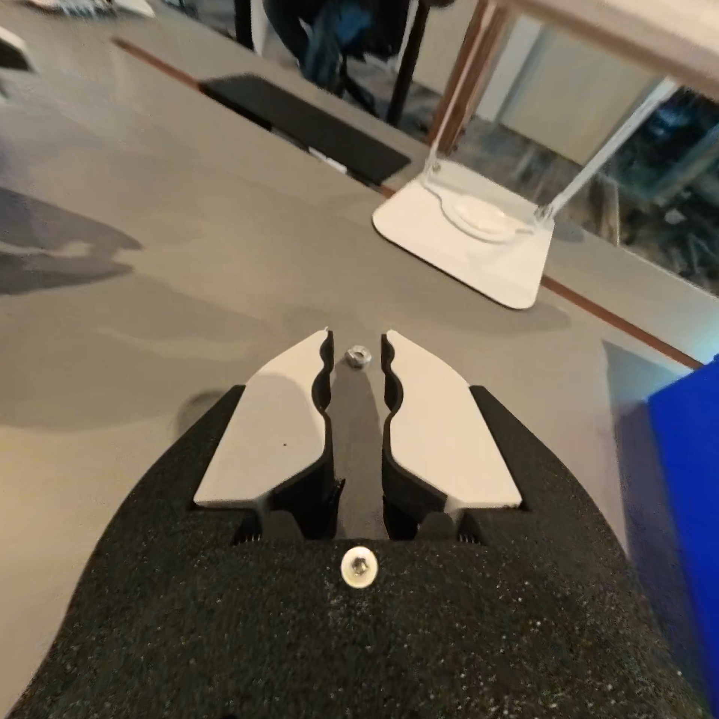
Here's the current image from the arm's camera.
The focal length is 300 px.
Relative to the camera, the small silver nut at pixel (358, 357) sits at a depth of 191 millimeters.
From the lens, the desk at pixel (194, 272) is about 200 millimeters away.
The camera sees the stand at pixel (467, 249) at a depth of 292 millimeters.
Along the camera's viewing axis, the blue bin at pixel (680, 467) is 194 millimeters out.
Point (533, 35) and point (244, 261) differ in depth, and the closer of them is point (244, 261).
